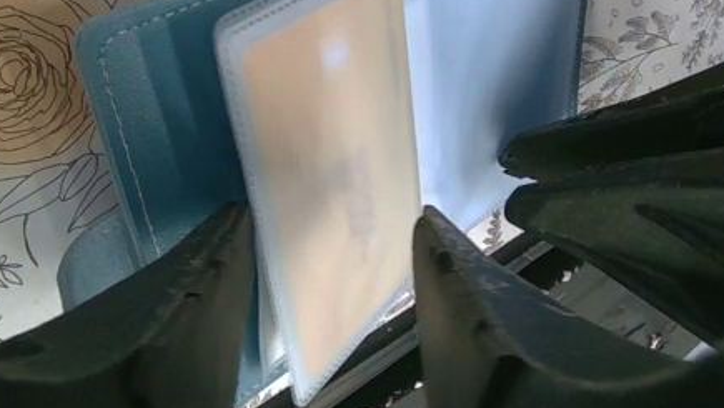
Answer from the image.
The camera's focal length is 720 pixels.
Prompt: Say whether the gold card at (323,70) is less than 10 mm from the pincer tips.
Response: nope

